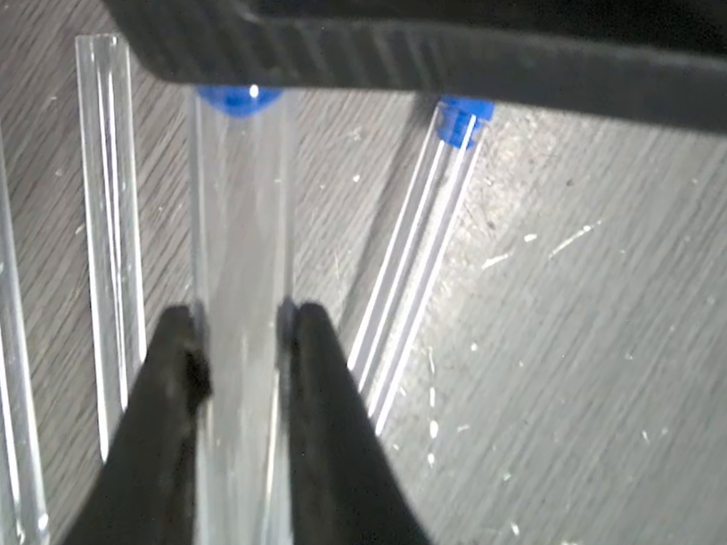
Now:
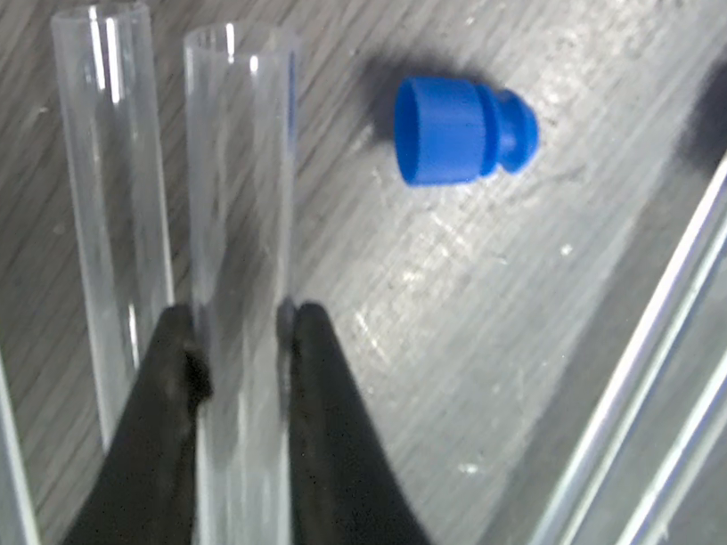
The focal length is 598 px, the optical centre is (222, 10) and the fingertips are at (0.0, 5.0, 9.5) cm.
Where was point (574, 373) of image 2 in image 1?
[366, 259]
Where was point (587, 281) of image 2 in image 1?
[368, 199]
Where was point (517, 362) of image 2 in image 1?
[334, 252]
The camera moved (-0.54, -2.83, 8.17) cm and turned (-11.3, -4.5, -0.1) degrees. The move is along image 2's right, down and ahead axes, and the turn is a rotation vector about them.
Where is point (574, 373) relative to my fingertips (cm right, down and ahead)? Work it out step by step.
Match in image 1: (366, 259)
Lens distortion: small
Without the rotation = (366, 259) rotated by (11.3, 4.5, 0.1) degrees = (406, 134)
Disparity in y = 134 − 373 = -239 px
Pixels from centre = 134 − 10 = 124 px
Depth = (focal length × move down − pixels from centre × move ahead) / disparity = (598 × (-2.83) − 124 × 8.17) / (-239) = (-1692.34 − 1013.08) / (-239) = -2705.42 / (-239) = 11.3 cm
Right of the camera ≈ 6.6 cm
Down from the camera ≈ 6.4 cm
From the fingertips = (right, down, depth) − fingertips = (6.6, 6.4, 11.3) − (0.0, 5.0, 9.5) = (6.6, 1.4, 1.8) cm
Between the fingers? no
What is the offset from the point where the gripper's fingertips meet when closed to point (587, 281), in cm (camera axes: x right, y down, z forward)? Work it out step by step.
Match in image 1: (368, 199)
Lens distortion: small
Without the rotation = (368, 199) rotated by (11.3, 4.5, 0.1) degrees = (412, 78)
Disparity in y = 78 − 281 = -203 px
Pixels from centre = 78 − 10 = 68 px
Depth = (focal length × move down − pixels from centre × move ahead) / disparity = (598 × (-2.83) − 68 × 8.17) / (-203) = (-1692.34 − 555.56) / (-203) = -2247.9 / (-203) = 11.1 cm
Right of the camera ≈ 6.8 cm
Down from the camera ≈ 4.7 cm
From the fingertips = (right, down, depth) − fingertips = (6.8, 4.7, 11.1) − (0.0, 5.0, 9.5) = (6.8, -0.3, 1.6) cm
Between the fingers? no
